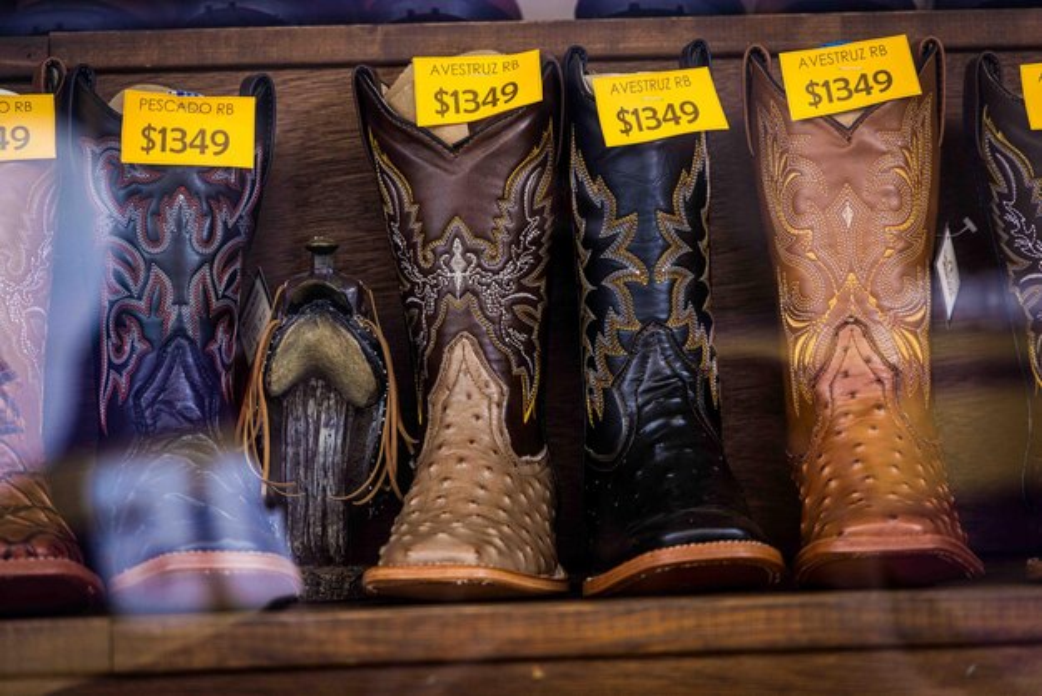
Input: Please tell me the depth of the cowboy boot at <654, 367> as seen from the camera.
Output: Roughly 1.21 meters
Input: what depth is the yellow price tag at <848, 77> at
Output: Roughly 1.26 meters
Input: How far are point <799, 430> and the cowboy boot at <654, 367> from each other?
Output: Roughly 0.10 meters
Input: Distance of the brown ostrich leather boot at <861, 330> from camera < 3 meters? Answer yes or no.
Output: Yes
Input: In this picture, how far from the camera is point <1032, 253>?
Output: Roughly 1.25 meters
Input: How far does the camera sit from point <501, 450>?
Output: Roughly 1.19 meters
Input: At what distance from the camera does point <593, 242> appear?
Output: Roughly 1.25 meters
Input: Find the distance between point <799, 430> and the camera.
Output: Roughly 1.22 meters
